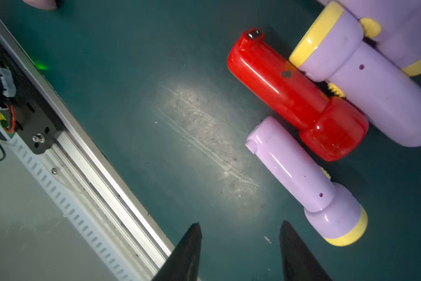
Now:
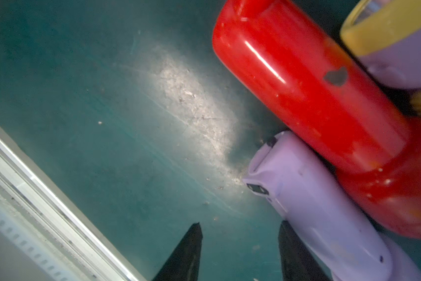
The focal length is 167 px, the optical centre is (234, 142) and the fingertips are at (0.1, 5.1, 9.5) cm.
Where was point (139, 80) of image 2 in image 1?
[182, 92]
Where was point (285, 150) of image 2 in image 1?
[264, 124]
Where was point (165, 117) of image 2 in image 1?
[197, 114]
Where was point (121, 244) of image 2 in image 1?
[161, 219]
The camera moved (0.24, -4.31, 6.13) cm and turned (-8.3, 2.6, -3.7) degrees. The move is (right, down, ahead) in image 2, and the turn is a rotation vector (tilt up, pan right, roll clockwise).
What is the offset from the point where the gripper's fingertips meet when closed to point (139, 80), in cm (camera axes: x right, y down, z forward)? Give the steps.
Match in image 1: (182, 92)
Lens distortion: small
Corrected for the turn = (182, 92) rotated by (8.3, -2.6, 3.7) degrees = (175, 59)
Disparity in x = 175 - 139 = 36 px
Pixels from centre = 175 - 234 = -59 px
Depth = (focal length × move right - pixels from centre × move ahead) / disparity = (167 × 0.24 - (-59) × 6.13) / 36 = (40.08 - (-361.67)) / 36 = 401.75 / 36 = 11.2 cm
Right of the camera ≈ -6.4 cm
Down from the camera ≈ -3.9 cm
From the fingertips = (right, down, depth) - fingertips = (-6.4, -3.9, 11.2) - (0.1, 5.1, 9.5) = (-6.5, -9.0, 1.7) cm
Would closing now pinch that exact spot? no
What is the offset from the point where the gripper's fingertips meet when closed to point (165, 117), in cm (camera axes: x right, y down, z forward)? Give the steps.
Match in image 1: (197, 114)
Lens distortion: small
Corrected for the turn = (197, 114) rotated by (8.3, -2.6, 3.7) degrees = (190, 85)
Disparity in y = 85 - 117 = -32 px
Pixels from centre = 85 - 142 = -57 px
Depth = (focal length × move down - pixels from centre × move ahead) / disparity = (167 × (-4.31) - (-57) × 6.13) / (-32) = (-719.77 - (-349.41)) / (-32) = -370.36 / (-32) = 11.6 cm
Right of the camera = (x - centre x) × depth / focal length = (165 - 234) × 11.6 / 167 = -4.8 cm
Down from the camera = (y - centre y) × depth / focal length = (117 - 142) × 11.6 / 167 = -1.7 cm
From the fingertips = (right, down, depth) - fingertips = (-4.8, -1.7, 11.6) - (0.1, 5.1, 9.5) = (-4.9, -6.8, 2.1) cm
Would closing now pinch that exact spot? no
